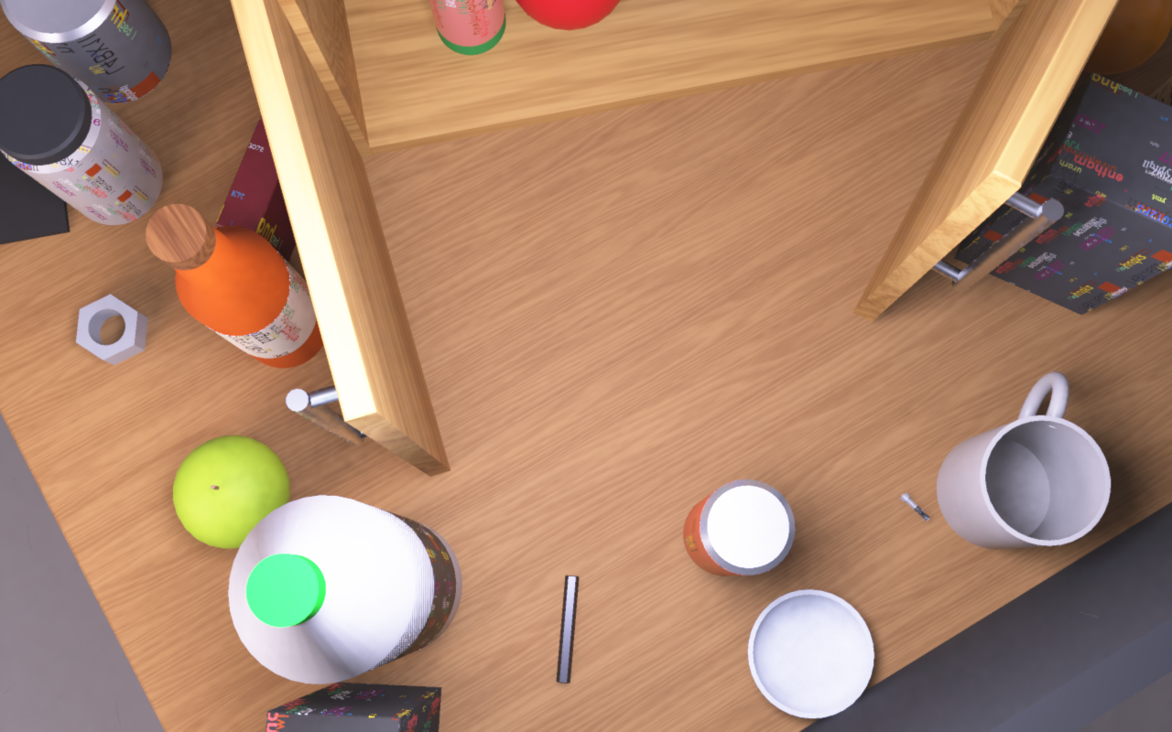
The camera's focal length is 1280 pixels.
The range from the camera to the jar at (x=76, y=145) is 74.8 cm.
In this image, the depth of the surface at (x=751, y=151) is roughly 88.1 cm.
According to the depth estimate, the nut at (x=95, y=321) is 85.0 cm from the camera.
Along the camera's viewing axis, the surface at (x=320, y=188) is 58.5 cm out.
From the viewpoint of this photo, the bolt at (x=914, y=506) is 83.5 cm away.
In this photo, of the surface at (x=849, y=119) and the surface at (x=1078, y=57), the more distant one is the surface at (x=849, y=119).
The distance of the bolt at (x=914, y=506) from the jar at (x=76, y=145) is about 56.6 cm.
